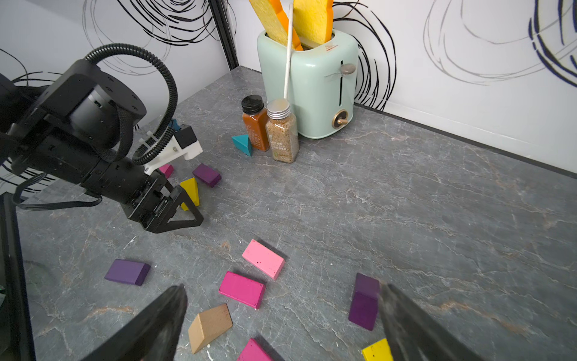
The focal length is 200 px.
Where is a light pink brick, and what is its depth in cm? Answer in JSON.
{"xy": [263, 258], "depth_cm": 30.2}
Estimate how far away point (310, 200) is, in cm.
36.7
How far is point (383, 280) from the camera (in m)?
0.28
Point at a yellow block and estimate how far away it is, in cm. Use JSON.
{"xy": [377, 349], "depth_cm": 22.5}
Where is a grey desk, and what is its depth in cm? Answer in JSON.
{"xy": [437, 219], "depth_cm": 31.5}
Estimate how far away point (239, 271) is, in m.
0.31
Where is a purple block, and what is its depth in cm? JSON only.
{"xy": [364, 301], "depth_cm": 24.6}
